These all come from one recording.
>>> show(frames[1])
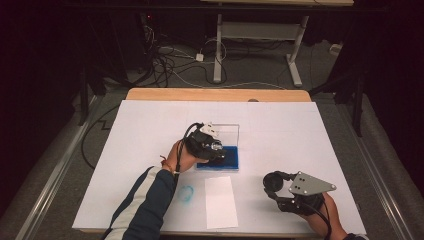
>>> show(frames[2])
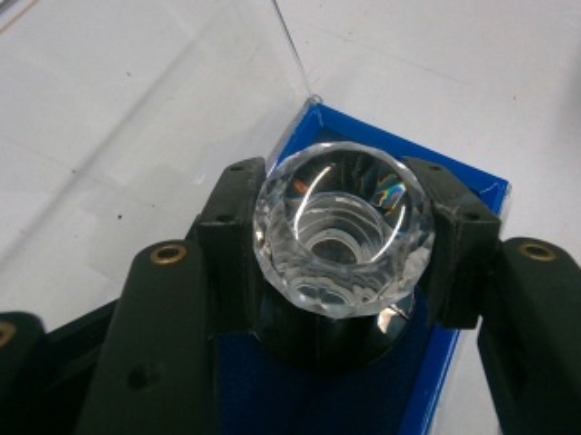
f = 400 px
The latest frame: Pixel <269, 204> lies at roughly 0.085 m from the camera.
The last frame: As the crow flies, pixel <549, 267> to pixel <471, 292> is 0.016 m.
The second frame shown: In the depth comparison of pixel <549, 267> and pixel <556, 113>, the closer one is pixel <549, 267>.
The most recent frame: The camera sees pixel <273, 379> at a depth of 0.120 m.
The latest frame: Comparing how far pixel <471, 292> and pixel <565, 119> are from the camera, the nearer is pixel <471, 292>.
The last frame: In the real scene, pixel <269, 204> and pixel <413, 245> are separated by 0.031 m, point to point.
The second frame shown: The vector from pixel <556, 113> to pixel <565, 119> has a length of 0.005 m.
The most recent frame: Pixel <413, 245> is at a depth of 0.079 m.
